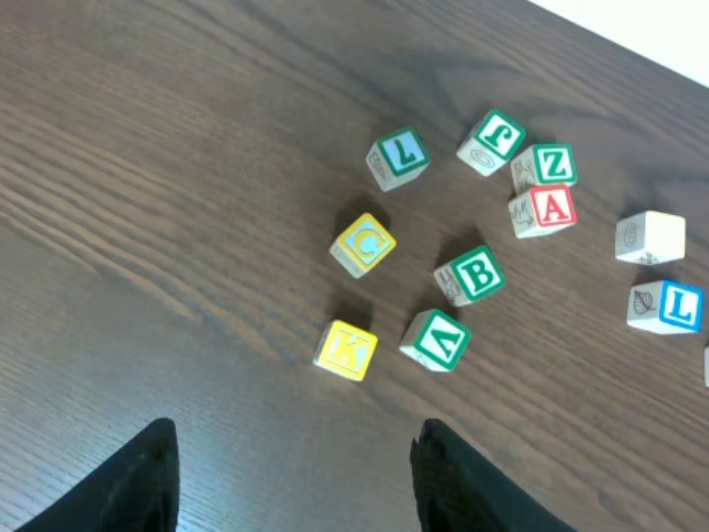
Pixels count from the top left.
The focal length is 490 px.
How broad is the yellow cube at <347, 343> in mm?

32 millimeters

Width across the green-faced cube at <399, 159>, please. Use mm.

39 millimeters

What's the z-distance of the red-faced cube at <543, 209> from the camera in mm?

339 millimeters

